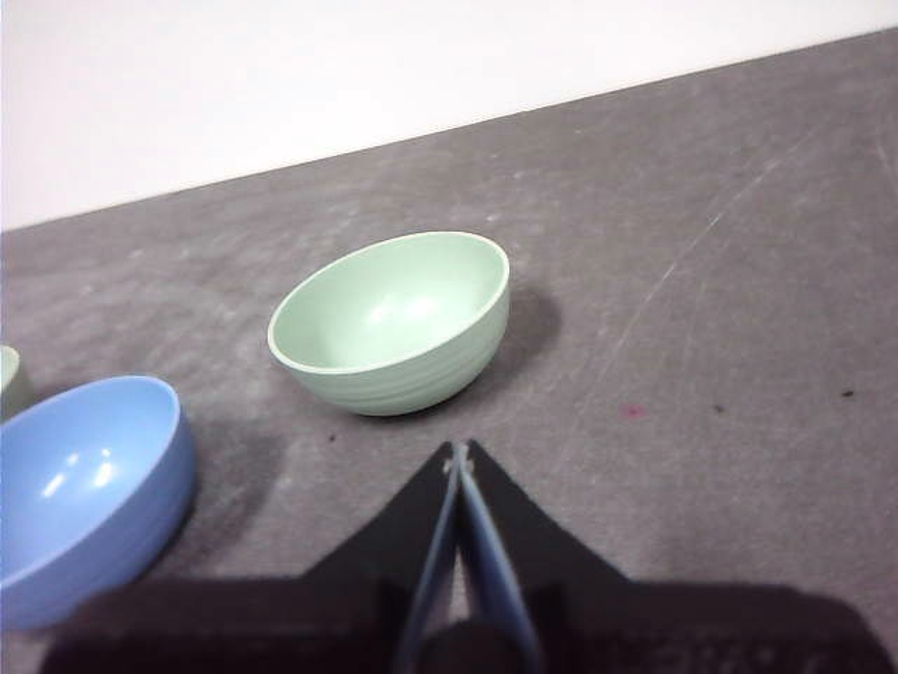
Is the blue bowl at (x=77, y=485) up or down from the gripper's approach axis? Down.
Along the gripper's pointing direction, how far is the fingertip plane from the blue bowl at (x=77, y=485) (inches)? Around 7.4 inches.
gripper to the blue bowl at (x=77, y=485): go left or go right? Left.
